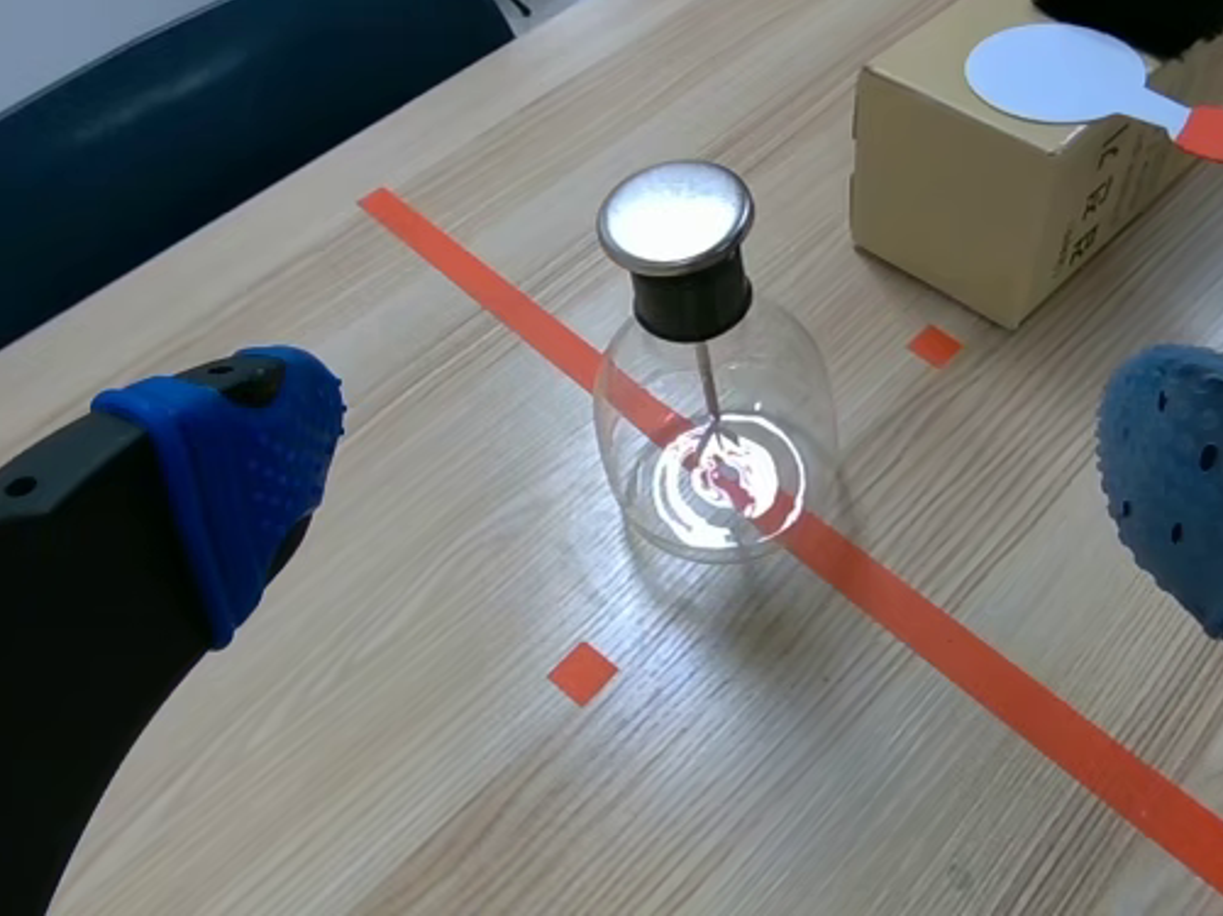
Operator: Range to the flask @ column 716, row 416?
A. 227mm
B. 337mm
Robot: B
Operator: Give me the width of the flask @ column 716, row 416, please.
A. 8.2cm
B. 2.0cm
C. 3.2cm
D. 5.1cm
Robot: A
